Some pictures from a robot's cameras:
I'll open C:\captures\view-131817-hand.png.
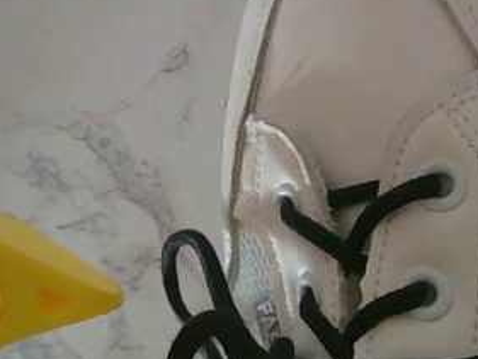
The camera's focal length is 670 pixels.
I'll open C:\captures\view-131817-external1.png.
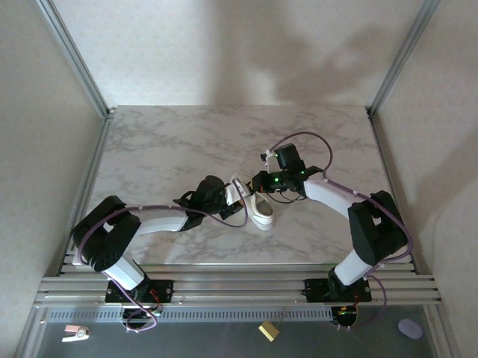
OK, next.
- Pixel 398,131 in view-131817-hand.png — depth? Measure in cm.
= 12.3
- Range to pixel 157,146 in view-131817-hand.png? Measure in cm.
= 23.5
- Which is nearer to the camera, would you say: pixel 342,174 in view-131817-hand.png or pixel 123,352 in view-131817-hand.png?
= pixel 342,174 in view-131817-hand.png
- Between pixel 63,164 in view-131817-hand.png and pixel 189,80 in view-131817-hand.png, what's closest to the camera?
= pixel 189,80 in view-131817-hand.png
